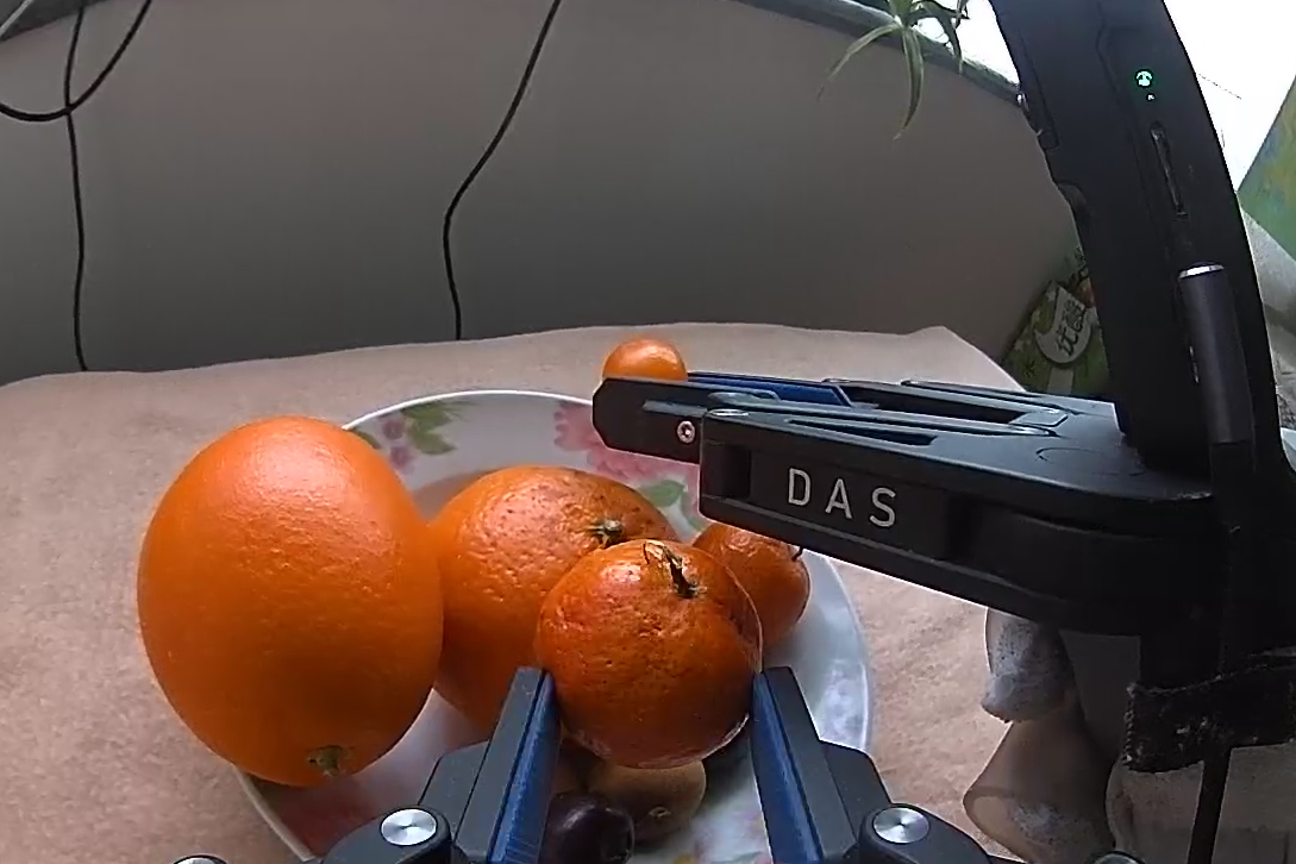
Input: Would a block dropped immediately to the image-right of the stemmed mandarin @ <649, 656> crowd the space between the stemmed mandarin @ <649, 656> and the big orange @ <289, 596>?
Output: no
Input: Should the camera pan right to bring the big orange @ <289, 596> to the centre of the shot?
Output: no
